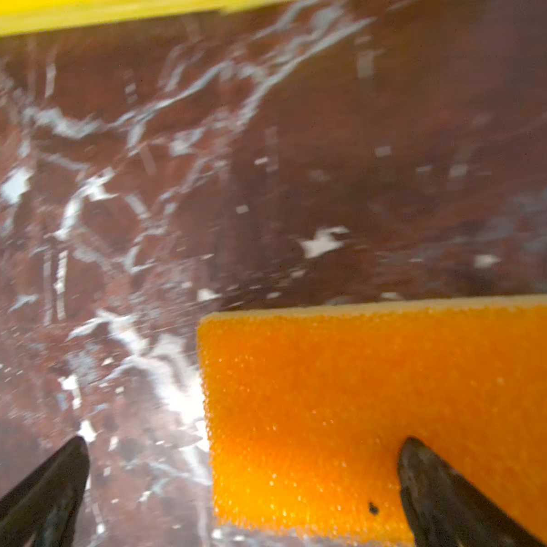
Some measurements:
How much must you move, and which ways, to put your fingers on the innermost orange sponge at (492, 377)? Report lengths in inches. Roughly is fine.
3 to the right, 1 up and 0 forward

